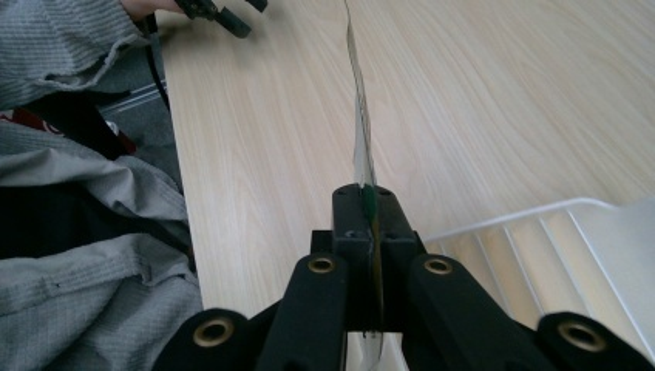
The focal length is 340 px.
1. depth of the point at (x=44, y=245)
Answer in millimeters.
386
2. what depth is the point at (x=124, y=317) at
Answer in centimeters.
38.6
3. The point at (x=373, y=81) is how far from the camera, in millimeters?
409
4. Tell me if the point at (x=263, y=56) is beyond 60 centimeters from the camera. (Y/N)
N
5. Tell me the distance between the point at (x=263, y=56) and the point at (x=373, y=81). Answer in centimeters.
15.8
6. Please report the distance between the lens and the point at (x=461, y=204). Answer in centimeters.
33.2
